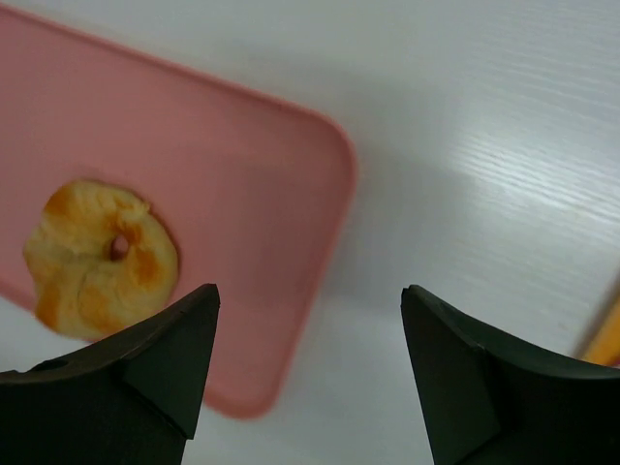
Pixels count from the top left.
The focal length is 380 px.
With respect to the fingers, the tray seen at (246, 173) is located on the left.
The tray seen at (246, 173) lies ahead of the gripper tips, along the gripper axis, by 11.4 cm.
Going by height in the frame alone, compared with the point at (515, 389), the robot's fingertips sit higher.
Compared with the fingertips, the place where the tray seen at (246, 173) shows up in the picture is higher.
